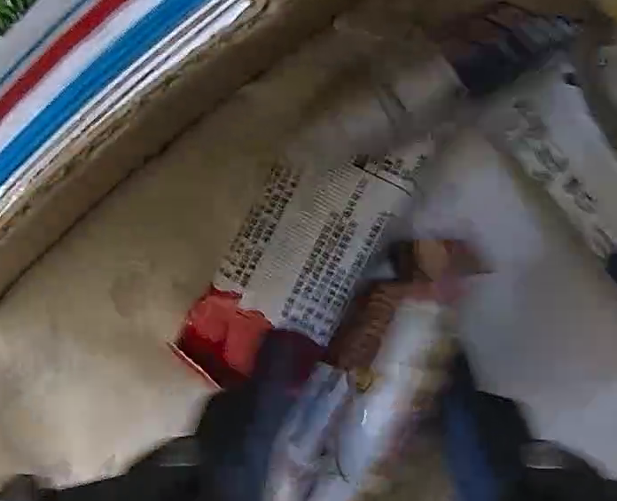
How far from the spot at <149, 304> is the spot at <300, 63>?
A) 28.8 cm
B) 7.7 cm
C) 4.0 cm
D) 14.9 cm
B) 7.7 cm
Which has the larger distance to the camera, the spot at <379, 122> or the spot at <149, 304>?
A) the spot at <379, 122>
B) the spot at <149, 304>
B) the spot at <149, 304>
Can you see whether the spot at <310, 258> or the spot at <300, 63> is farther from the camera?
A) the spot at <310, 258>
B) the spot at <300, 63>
B) the spot at <300, 63>
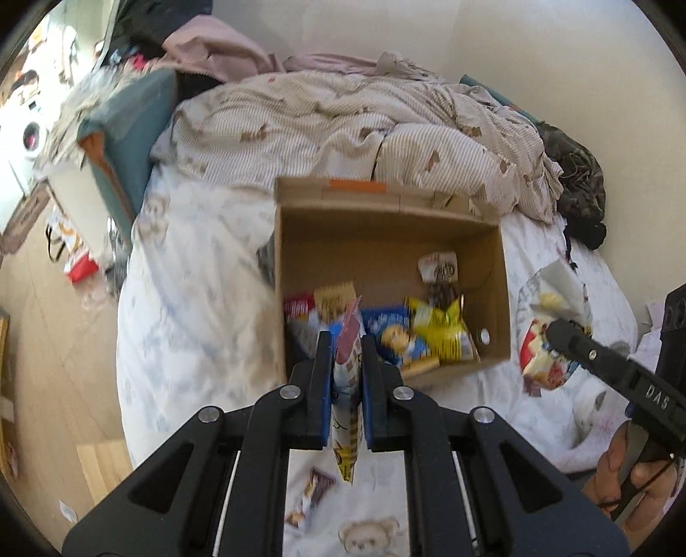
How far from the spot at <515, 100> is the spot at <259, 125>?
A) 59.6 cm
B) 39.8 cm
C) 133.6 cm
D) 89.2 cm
C) 133.6 cm
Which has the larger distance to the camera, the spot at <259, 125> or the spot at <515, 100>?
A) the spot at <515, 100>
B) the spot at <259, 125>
A) the spot at <515, 100>
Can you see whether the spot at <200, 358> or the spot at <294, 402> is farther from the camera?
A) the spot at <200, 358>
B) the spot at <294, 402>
A) the spot at <200, 358>
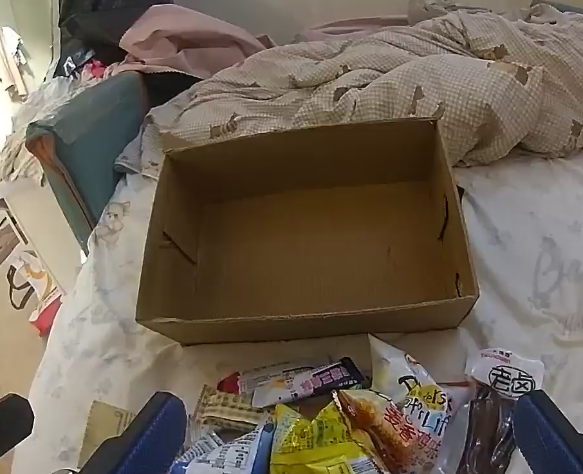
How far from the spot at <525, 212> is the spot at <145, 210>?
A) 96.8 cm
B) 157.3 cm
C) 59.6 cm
C) 59.6 cm
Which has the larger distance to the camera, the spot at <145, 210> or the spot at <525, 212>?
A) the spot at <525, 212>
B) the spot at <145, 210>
B) the spot at <145, 210>
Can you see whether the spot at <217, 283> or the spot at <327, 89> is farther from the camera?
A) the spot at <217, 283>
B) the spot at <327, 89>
B) the spot at <327, 89>
